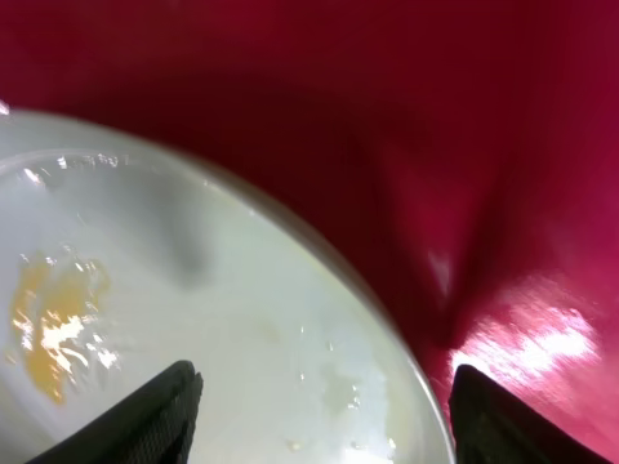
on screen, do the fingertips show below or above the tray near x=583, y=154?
In the picture, the fingertips are below the tray near x=583, y=154.
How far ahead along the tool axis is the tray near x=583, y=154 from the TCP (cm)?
About 1.2 centimeters, forward only.
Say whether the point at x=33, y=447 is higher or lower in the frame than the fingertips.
The point at x=33, y=447 is lower in the frame.
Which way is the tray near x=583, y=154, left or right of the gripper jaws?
Right for the tray near x=583, y=154.
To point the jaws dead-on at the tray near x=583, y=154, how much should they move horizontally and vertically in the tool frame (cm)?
Shift 5.3 centimeters right and 5.0 centimeters up.
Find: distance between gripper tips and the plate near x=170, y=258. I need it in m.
It's 0.055 meters.
